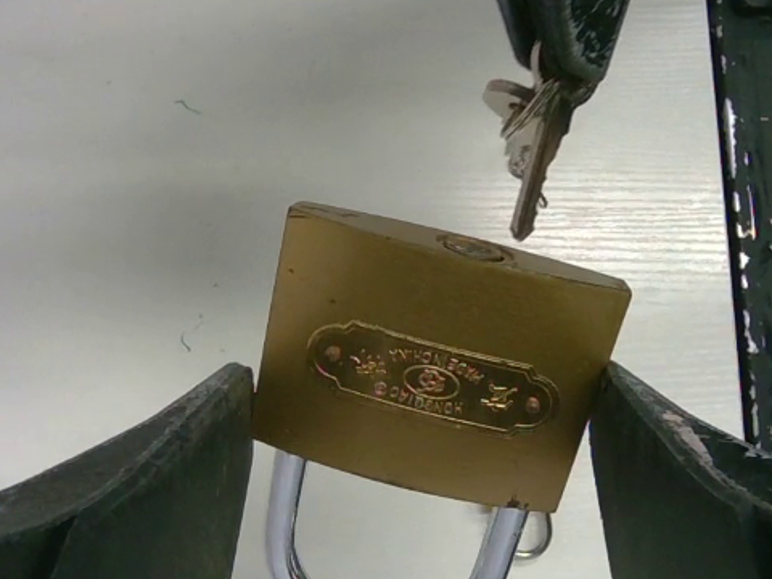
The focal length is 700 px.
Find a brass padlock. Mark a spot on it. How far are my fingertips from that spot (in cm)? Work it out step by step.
Where the fingertips would meet: at (423, 375), depth ≈ 14.9 cm
Brass padlock: at (443, 333), depth ≈ 13.0 cm
Forward = object depth − fingertip depth = 13.0 − 14.9 = -1.9 cm
Right of the fingertips ≈ 0.4 cm
Down from the fingertips ≈ -1.0 cm
Distance = √(forward² + right² + down²) = √((-1.9)² + 0.4² + (-1.0)²) = 2.2 cm
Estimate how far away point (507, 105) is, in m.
0.15
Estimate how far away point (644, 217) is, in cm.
39.6
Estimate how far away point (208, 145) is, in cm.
39.8
